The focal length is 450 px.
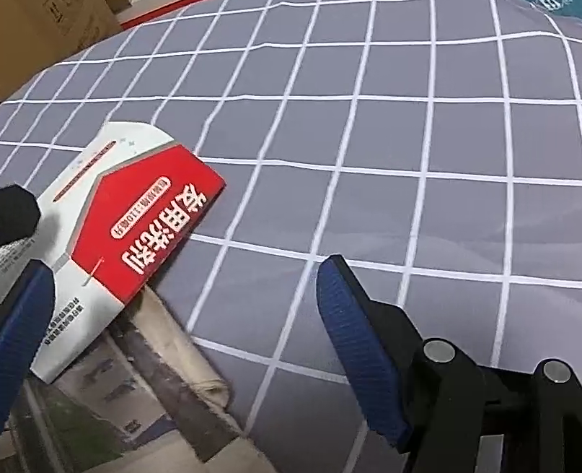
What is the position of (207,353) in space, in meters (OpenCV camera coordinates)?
(-0.027, 0.041, 0.149)

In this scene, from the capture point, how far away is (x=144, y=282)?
0.518 ft

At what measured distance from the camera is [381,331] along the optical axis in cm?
9.2

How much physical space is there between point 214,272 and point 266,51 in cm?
12.8

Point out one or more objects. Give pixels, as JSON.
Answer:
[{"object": "folded newspaper", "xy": [126, 440]}]

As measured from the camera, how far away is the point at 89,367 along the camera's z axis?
0.142 metres

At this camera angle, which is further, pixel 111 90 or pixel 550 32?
pixel 111 90

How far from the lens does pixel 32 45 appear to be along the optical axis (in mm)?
685

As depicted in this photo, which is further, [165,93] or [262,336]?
[165,93]

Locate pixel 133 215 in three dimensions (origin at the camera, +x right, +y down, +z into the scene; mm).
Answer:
(-61, -7, 164)

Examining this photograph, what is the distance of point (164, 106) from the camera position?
0.223 metres

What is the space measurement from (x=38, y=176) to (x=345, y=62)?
0.593 ft

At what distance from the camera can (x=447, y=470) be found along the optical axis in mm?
59

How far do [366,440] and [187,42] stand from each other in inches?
9.33

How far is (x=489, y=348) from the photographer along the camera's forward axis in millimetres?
125

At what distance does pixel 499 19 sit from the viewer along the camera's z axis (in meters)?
0.187

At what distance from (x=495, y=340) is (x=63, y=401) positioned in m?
0.141

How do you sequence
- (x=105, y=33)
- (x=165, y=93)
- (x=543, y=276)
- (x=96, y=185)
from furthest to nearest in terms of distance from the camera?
(x=105, y=33)
(x=165, y=93)
(x=96, y=185)
(x=543, y=276)
